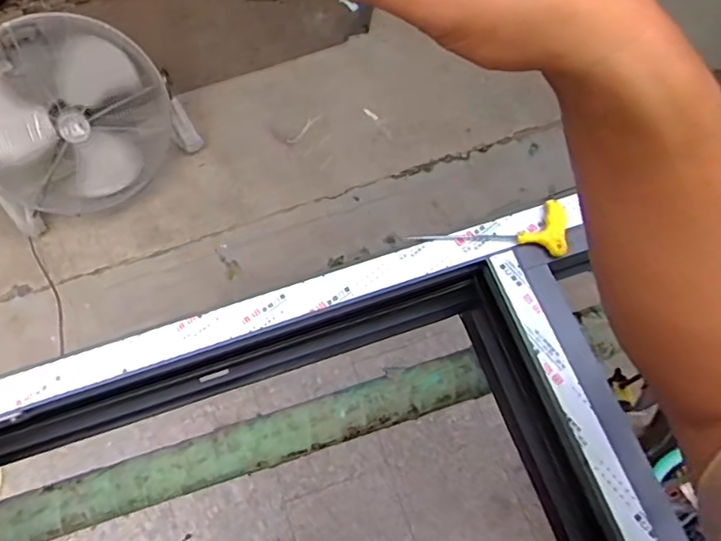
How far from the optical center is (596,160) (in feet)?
0.95

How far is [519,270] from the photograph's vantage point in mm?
550

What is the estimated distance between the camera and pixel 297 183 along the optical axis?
199.8 cm

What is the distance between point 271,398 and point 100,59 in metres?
1.08

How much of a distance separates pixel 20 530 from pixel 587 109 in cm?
59.5

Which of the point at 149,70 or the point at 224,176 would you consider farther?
the point at 224,176

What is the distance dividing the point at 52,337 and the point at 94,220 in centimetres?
38.2

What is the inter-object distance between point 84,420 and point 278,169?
5.129ft

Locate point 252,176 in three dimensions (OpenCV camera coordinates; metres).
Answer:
(-0.357, -0.310, 1.904)

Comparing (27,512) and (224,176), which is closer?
(27,512)

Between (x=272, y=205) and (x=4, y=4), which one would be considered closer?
(x=272, y=205)

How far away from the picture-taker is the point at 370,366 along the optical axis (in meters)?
1.77

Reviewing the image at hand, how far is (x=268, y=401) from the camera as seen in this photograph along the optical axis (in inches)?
67.46

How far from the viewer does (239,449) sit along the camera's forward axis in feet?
1.82

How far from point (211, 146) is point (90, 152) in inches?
21.46

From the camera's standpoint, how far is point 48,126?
1566 millimetres

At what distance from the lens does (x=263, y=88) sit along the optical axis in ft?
6.90

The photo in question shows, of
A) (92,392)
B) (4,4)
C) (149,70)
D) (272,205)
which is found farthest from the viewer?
(4,4)

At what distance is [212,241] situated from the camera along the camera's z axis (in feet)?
6.05

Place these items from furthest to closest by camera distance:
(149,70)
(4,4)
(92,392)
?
(4,4), (149,70), (92,392)

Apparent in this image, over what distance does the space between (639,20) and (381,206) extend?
1743 millimetres

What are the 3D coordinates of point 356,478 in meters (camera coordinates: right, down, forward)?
(-0.012, 0.582, 1.637)

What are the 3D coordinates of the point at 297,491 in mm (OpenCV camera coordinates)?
(-176, 610, 1606)
